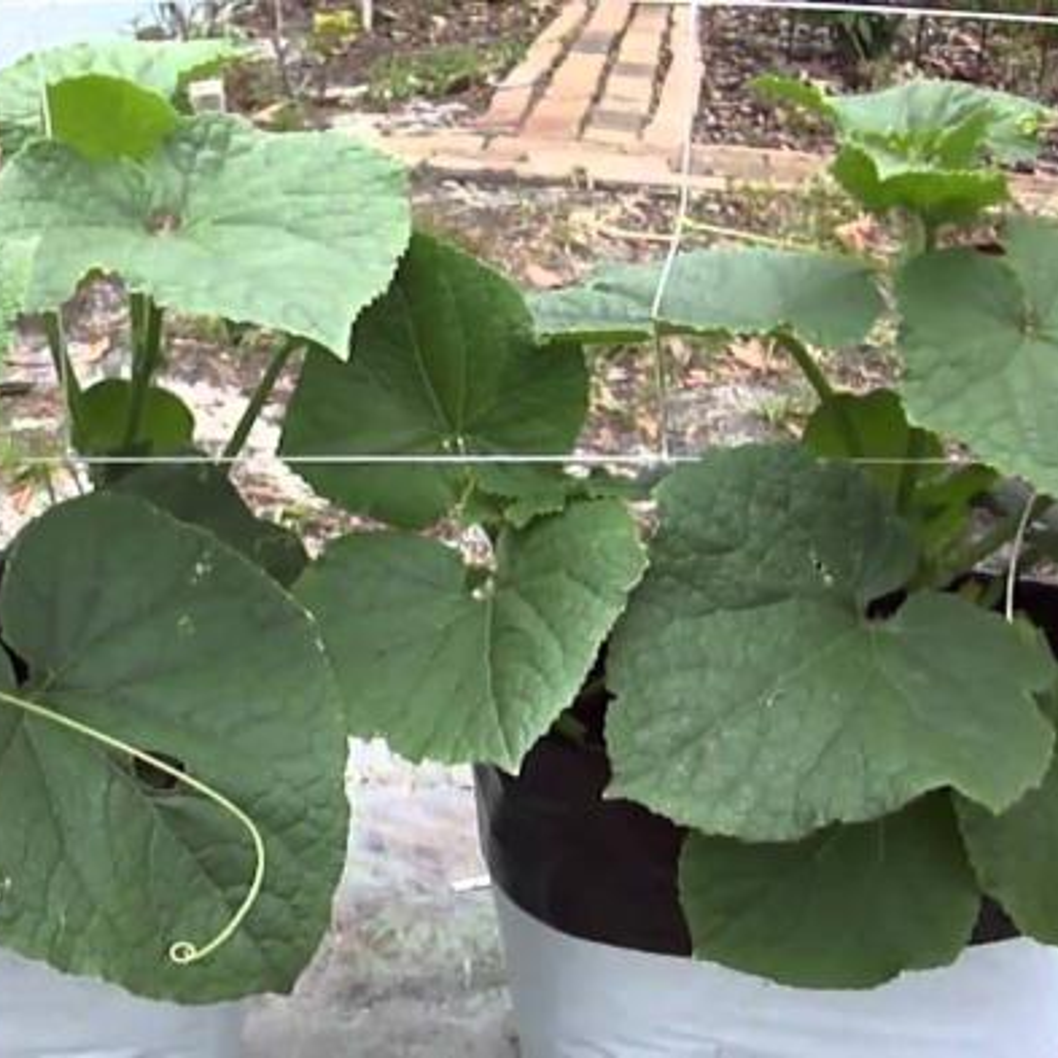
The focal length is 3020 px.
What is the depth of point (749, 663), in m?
1.286
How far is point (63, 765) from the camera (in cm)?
128.3
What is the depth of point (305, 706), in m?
1.278
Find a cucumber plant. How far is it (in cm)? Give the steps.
Position in the image: (884, 542)
Edges: (860, 986), (981, 90)
Apparent size = √((981 - 860)² + (986 - 90)²) = 904 px
Real size ≈ 39.0 cm
Distance from the camera = focal length × real size / apparent size = 3020 × 39.0 / 904 = 130.3 cm
